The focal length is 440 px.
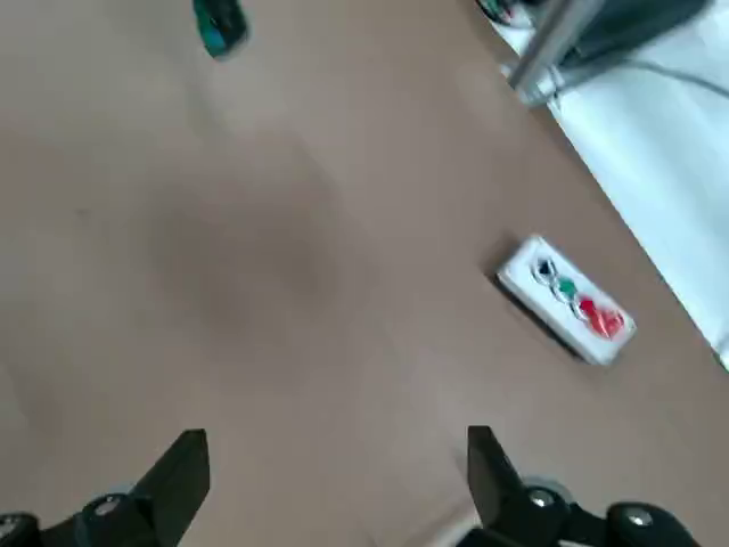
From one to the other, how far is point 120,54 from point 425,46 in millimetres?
466

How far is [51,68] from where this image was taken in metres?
0.651

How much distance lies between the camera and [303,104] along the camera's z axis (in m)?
0.662

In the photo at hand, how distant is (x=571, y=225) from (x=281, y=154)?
440 mm

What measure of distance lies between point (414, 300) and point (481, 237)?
136 mm

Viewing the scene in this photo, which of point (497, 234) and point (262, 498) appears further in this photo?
point (497, 234)

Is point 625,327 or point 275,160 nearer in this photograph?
point 625,327

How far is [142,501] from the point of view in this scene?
0.105m

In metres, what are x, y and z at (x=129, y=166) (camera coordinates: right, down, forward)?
(-0.341, -0.157, 0.631)

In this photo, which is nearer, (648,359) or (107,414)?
(107,414)

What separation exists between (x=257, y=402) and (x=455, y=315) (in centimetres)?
29.3

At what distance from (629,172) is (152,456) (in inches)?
31.14

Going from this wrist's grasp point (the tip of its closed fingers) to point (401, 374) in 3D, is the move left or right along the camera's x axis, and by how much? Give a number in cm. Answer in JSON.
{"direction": "right", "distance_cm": 5.7}

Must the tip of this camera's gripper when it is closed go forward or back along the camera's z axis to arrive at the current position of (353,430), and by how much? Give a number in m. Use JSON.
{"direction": "forward", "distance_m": 0.430}

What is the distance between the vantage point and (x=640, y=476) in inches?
23.36

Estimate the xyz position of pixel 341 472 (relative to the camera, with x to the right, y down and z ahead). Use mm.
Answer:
(-32, 257, 575)

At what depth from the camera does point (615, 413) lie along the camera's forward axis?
1.990 feet

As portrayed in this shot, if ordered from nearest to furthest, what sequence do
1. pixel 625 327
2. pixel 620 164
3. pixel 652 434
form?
pixel 625 327, pixel 652 434, pixel 620 164

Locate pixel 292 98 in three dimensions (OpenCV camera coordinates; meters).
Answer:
(-0.111, -0.267, 0.663)

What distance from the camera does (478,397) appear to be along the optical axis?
1.972 ft

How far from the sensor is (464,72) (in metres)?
0.685

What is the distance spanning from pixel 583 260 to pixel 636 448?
0.268m

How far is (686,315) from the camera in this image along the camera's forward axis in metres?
0.636

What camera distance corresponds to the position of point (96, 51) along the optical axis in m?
0.659

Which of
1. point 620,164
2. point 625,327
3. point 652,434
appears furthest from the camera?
point 620,164

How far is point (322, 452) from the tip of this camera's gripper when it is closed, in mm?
461

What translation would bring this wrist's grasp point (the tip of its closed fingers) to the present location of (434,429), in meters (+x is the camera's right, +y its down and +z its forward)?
(0.101, 0.152, 0.435)
